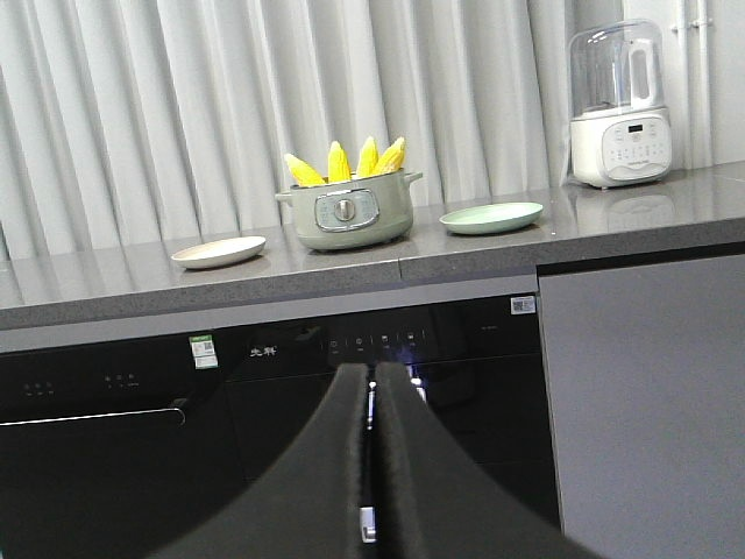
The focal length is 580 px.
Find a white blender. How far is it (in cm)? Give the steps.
Pixel: (622, 142)
Edges: (609, 25), (625, 184)
Span in pixels = sqrt((625 - 609)**2 + (184 - 25)**2) = 160 px
True span ~ 36.5 cm
Depth = focal length * true span / span in pixels = 580 * 36.5 / 160 = 132.3 cm
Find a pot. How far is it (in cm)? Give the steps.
Pixel: (357, 212)
Edges: (348, 182), (357, 246)
Span in pixels = sqrt((357 - 348)**2 + (246 - 182)**2) = 65 px
True span ~ 12.3 cm
Depth = focal length * true span / span in pixels = 580 * 12.3 / 65 = 109.8 cm
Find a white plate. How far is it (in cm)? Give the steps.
Pixel: (192, 259)
Edges: (175, 262), (264, 244)
Span in pixels = sqrt((264 - 175)**2 + (262 - 244)**2) = 91 px
True span ~ 18.1 cm
Depth = focal length * true span / span in pixels = 580 * 18.1 / 91 = 115.4 cm
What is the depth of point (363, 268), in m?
1.006
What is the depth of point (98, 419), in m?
1.136
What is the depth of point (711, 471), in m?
1.033
